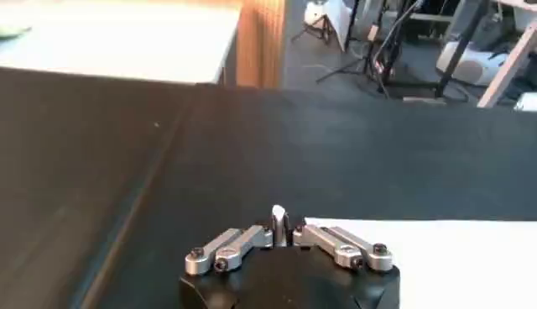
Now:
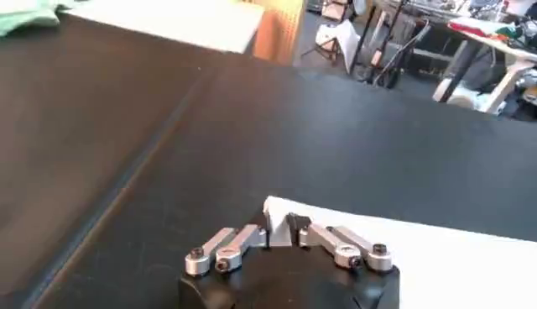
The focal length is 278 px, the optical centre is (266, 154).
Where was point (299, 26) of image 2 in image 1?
[284, 17]
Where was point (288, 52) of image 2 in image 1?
[276, 47]
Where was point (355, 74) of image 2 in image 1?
[351, 51]
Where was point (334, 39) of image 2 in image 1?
[324, 17]
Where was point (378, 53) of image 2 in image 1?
[375, 27]
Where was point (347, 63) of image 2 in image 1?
[341, 40]
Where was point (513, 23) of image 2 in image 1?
out of view
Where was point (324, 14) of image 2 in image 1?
out of view
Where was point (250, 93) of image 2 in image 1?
[228, 153]
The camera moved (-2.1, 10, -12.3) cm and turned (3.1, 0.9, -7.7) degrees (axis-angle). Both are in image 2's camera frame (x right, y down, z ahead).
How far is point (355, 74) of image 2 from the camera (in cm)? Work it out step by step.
In image 1: (351, 51)
Lens distortion: small
Without the rotation = (351, 51) rotated by (-3.1, -0.9, 7.7) degrees = (357, 80)
Disparity in y = 80 - 74 = 6 px, too small to triangulate
Estimated depth ≈ 308.0 cm
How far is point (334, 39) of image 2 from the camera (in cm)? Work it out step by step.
In image 1: (324, 17)
Lens distortion: small
Without the rotation = (324, 17) rotated by (-3.1, -0.9, 7.7) degrees = (334, 44)
Disparity in y = 44 - 39 = 5 px, too small to triangulate
Estimated depth ≈ 316.3 cm
